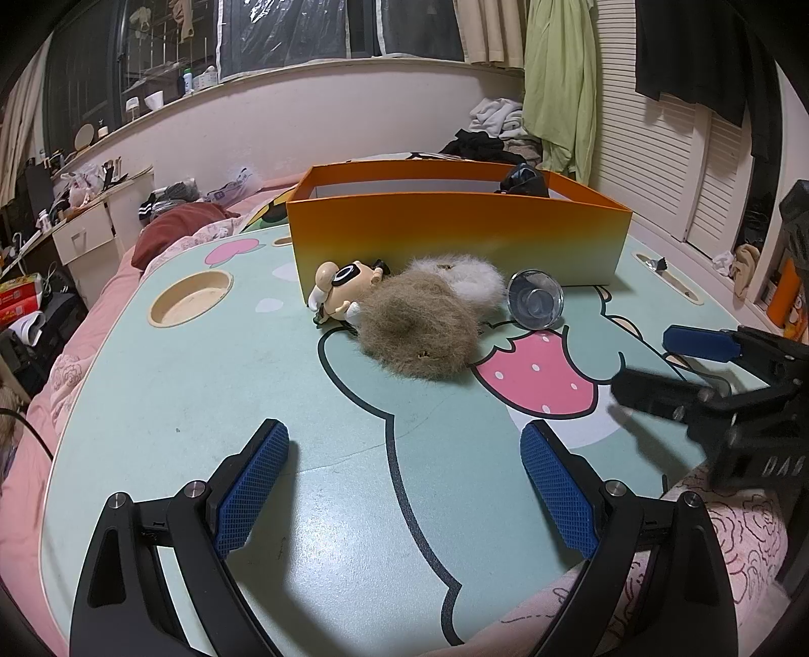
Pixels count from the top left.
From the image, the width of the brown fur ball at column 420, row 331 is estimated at 5.1 centimetres.
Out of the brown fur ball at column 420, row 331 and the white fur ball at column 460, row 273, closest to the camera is the brown fur ball.
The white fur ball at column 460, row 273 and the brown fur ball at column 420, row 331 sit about 5.0 centimetres from each other.
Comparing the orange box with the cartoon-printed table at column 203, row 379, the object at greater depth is the orange box.
